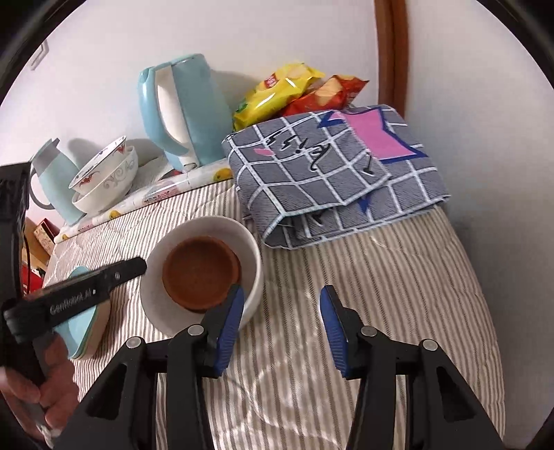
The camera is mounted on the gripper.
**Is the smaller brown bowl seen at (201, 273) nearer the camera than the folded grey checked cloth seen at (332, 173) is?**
Yes

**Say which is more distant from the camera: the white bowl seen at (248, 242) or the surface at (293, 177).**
The surface at (293, 177)

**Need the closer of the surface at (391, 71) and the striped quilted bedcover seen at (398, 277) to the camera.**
The striped quilted bedcover seen at (398, 277)

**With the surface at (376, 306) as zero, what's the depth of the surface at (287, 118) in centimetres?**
7.6 cm

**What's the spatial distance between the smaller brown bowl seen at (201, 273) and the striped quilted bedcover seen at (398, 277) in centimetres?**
19.4 cm

